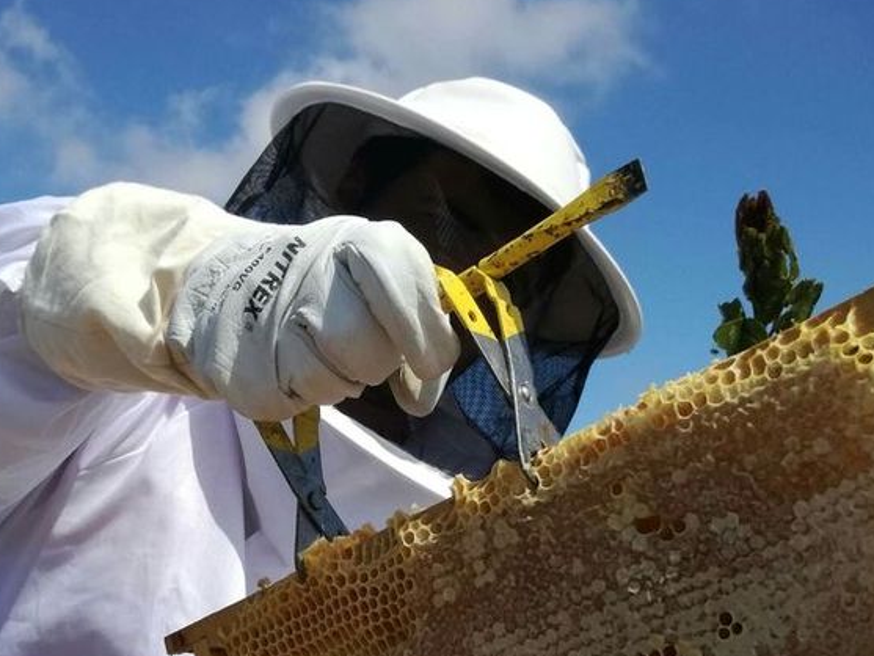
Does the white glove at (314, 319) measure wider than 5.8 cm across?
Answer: yes
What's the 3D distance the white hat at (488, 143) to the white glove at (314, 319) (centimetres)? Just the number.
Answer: 40.5
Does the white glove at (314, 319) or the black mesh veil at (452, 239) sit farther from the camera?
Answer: black mesh veil
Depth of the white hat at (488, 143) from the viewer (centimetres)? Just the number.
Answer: 164.2
